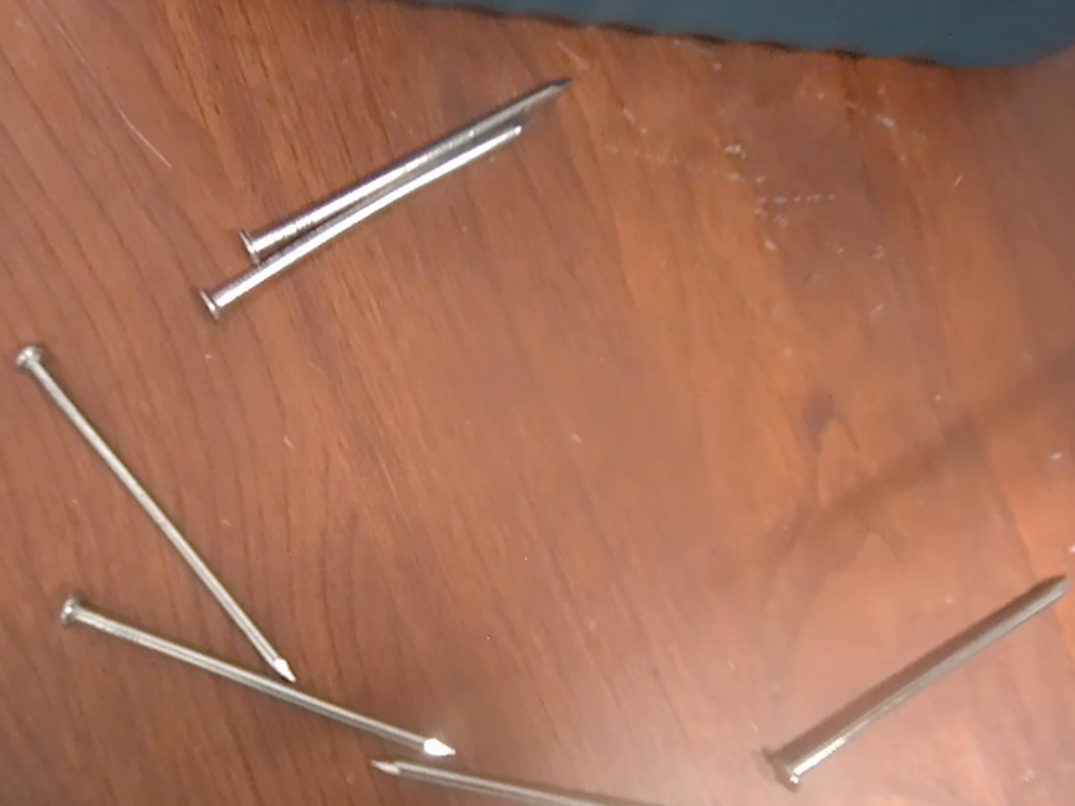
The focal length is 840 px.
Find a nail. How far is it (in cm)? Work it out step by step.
Location: (30, 356)
Endpoints: (23, 350), (293, 672)
Apparent size = sqrt((293 - 23)^2 + (672 - 350)^2) = 420 px
Real size: about 7.5 cm
Distance from the camera = focal length * real size / apparent size = 840 * 7.5 / 420 = 15.0 cm
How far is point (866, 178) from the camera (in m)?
0.18
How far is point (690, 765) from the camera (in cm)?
16.9
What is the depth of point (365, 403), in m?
0.17
